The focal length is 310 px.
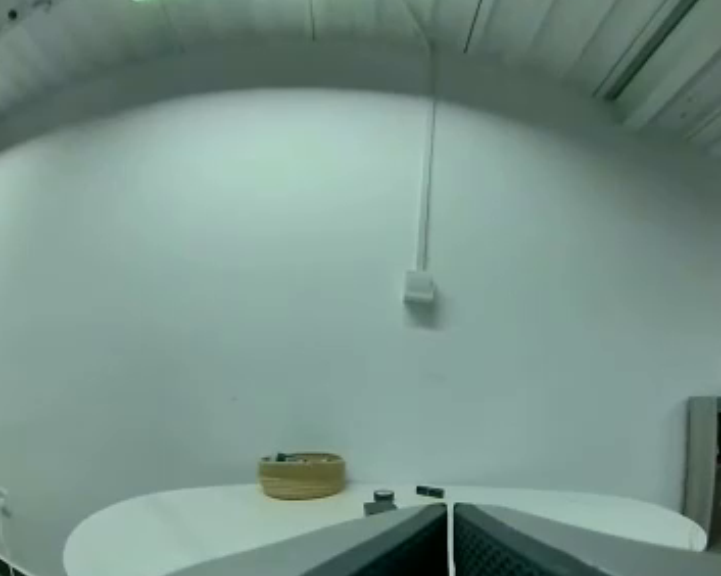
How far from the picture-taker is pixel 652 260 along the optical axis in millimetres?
947

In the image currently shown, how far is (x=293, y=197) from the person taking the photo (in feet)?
3.638

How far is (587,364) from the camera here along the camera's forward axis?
831 mm

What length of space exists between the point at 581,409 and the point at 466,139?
1.108 m

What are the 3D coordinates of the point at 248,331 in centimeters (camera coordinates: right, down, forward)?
(-34.7, 12.5, 96.5)

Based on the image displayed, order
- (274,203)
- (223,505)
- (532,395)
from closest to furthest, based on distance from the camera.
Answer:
(223,505), (532,395), (274,203)

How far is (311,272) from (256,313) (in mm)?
210

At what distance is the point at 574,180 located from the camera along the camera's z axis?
3.551 feet

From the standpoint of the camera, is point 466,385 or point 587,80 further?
point 587,80

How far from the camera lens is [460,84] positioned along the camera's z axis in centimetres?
128.1

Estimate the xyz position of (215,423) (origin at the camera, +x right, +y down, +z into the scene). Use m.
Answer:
(-0.457, 0.385, 0.883)

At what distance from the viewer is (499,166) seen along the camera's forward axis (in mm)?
1111

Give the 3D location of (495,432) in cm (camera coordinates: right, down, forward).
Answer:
(39.3, 43.1, 79.4)

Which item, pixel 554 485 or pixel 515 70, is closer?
pixel 554 485

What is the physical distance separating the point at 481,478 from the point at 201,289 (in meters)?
1.071

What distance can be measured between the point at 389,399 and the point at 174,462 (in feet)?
2.340

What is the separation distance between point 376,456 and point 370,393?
0.188 metres

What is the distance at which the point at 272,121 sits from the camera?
1244 millimetres

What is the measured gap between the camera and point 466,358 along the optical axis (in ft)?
2.883

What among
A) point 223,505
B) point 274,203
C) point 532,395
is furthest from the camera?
point 274,203

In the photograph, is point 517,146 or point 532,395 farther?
point 517,146

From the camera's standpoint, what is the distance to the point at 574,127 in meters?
1.194

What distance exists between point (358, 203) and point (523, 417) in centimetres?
89.6
